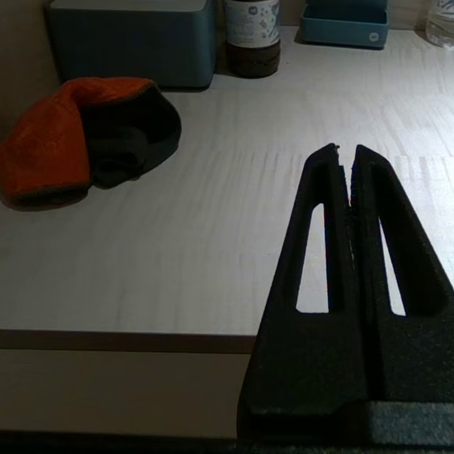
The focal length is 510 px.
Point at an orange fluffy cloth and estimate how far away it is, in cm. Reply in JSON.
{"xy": [98, 131], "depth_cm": 42.5}
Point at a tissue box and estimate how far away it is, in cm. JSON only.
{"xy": [129, 25], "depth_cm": 50.0}
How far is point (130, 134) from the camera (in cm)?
43.0
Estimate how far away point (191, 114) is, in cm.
51.2
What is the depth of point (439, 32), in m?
0.672
